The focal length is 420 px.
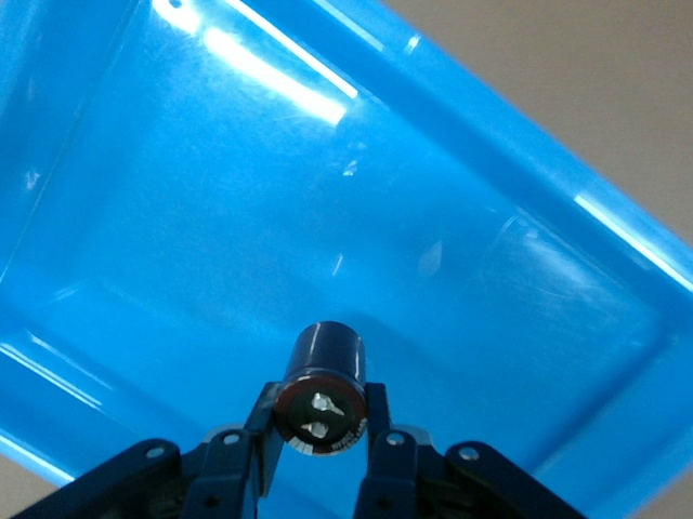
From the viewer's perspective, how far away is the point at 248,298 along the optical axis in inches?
8.08

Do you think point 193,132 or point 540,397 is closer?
point 193,132

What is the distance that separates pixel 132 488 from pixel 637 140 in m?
0.217

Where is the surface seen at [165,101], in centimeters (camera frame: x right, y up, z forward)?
(-8.1, 7.1, 18.2)

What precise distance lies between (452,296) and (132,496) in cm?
14.7

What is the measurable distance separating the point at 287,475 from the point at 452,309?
131 mm

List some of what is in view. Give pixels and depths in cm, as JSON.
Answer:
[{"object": "capacitor", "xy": [326, 369], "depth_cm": 14.3}, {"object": "tray floor", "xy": [164, 216], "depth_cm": 19.6}]

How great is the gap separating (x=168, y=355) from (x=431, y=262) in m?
0.142

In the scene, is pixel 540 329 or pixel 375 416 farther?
pixel 540 329

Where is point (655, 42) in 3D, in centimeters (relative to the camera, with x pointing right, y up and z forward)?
(12.2, 8.8, 16.6)

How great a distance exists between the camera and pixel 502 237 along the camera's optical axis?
0.190 metres

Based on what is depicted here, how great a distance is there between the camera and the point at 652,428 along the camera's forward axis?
191mm

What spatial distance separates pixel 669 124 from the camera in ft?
0.572

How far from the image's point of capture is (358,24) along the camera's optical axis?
0.465 feet

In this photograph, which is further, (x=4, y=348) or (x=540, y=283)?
(x=4, y=348)

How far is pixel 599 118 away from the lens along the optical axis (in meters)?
0.175

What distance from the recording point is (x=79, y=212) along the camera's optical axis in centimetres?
19.8

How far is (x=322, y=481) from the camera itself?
23.3cm
